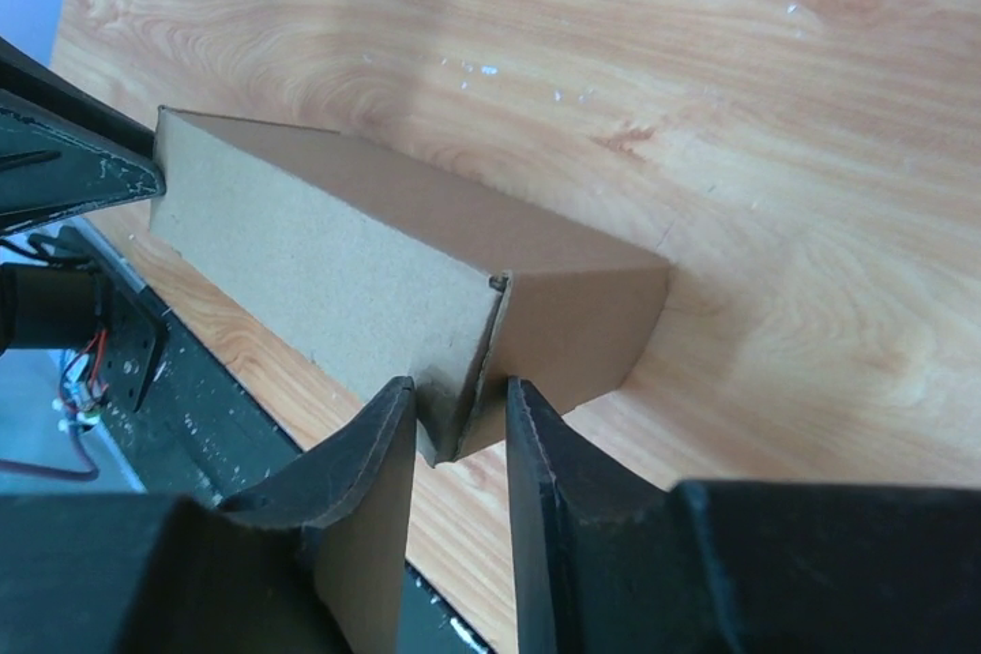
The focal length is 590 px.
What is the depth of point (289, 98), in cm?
33.3
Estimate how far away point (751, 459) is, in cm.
18.5
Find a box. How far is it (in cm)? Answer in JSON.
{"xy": [408, 273], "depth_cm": 14.6}
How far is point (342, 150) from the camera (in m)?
0.244
